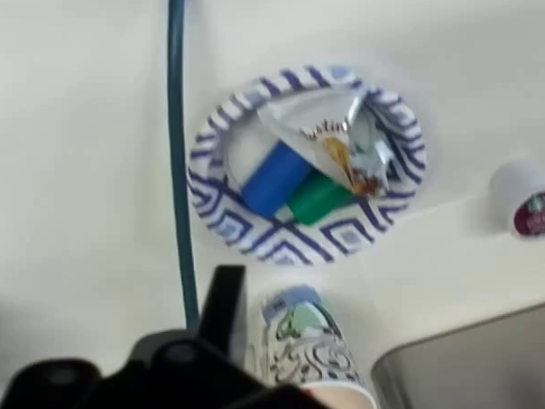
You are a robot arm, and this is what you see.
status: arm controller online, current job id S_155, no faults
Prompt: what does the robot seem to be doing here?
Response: probably clearing up a paper cup and trash

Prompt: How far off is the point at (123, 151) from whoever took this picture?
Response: around 0.430 m

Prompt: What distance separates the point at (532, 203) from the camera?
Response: around 0.445 m

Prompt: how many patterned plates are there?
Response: there's one patterned plate.

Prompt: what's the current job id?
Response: the current job id is S_155.

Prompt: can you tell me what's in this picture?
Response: a robot gripper is over a white surface with a patterned paper plate holding a wrapper and some blue and green things, plus a printed paper cup, a small white cup, a teal cord and part of a metal sink or tray.

